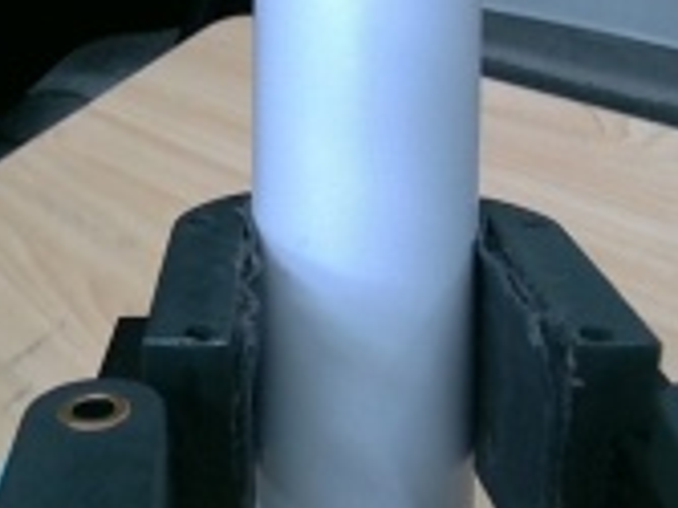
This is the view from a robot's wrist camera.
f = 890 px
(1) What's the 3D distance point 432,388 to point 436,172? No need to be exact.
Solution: 1 in
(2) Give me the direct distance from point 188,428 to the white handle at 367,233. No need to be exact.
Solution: 1 in
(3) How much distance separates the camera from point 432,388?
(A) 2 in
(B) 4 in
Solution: B
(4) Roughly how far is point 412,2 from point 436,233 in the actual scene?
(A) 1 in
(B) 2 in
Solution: A
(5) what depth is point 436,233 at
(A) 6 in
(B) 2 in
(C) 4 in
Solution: C
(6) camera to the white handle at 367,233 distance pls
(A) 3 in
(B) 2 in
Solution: A
